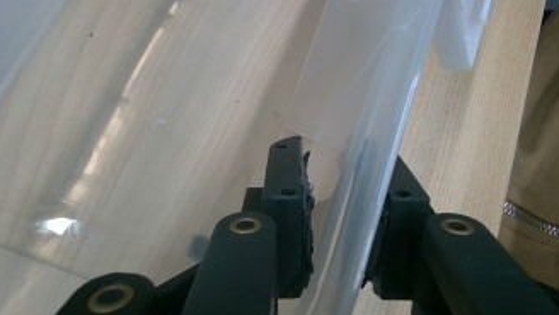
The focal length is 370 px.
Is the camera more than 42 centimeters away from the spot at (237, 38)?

Nope.

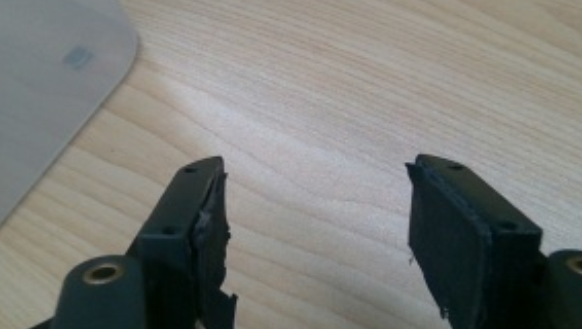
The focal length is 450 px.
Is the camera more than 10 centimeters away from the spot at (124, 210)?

Yep.

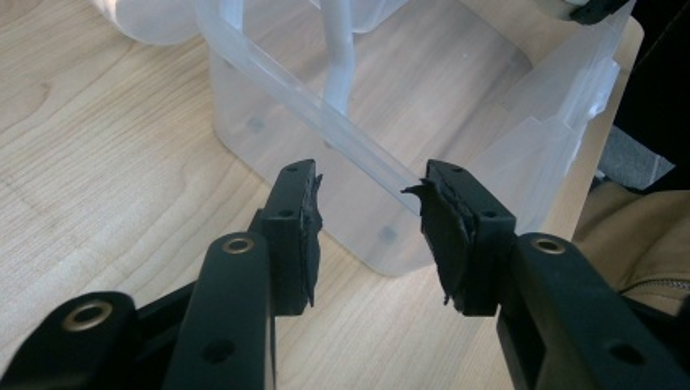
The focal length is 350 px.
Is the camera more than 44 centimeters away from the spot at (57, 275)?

Nope.

